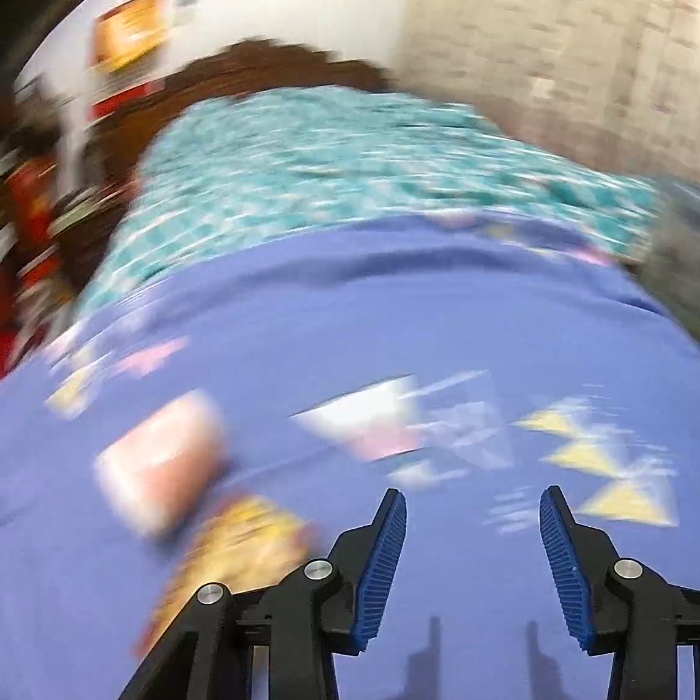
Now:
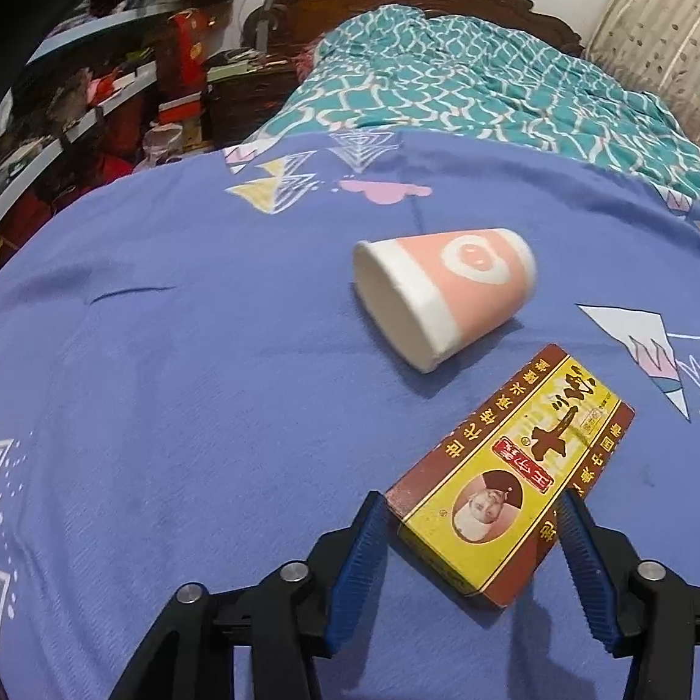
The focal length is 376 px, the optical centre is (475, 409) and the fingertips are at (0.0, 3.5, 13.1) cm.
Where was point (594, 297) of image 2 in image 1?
[320, 395]
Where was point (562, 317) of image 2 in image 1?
[280, 437]
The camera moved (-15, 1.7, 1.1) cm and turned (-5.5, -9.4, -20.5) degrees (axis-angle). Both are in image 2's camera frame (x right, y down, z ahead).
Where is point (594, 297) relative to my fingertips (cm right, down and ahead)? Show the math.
Same point in image 1: (320, 395)
Lens distortion: too large to triangulate
Depth by eye ≈ 27.6 cm
Right of the camera ≈ 9.4 cm
Down from the camera ≈ -8.8 cm
From the fingertips = (right, down, depth) - fingertips = (9.4, -8.8, 27.6) - (0.0, 3.5, 13.1) = (9.4, -12.3, 14.5) cm
Between the fingers? no
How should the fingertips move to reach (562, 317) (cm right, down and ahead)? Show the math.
Same point in image 1: (280, 437)
Lens distortion: too large to triangulate
Depth by eye ≈ 25.0 cm
Right of the camera ≈ 6.1 cm
Down from the camera ≈ -6.3 cm
From the fingertips = (right, down, depth) - fingertips = (6.1, -6.3, 25.0) - (0.0, 3.5, 13.1) = (6.1, -9.8, 11.9) cm
Between the fingers? no
